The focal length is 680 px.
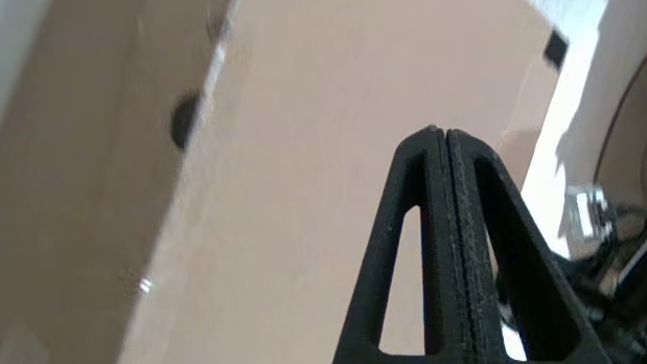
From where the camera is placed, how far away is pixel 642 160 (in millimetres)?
1085

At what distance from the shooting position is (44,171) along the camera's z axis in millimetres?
321

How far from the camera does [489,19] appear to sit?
0.405 m

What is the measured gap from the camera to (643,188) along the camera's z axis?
111.0cm

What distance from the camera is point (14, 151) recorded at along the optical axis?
339mm

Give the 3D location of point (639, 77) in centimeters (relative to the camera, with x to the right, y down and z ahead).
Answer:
(45.6, -15.1, 94.5)

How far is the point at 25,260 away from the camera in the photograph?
12.49 inches

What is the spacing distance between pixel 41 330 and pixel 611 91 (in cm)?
80.1

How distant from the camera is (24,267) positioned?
0.316 m

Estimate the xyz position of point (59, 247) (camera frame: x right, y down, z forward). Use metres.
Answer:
(-0.113, 0.028, 0.303)

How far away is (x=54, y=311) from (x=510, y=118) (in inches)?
12.00

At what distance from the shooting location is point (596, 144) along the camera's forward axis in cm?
92.3
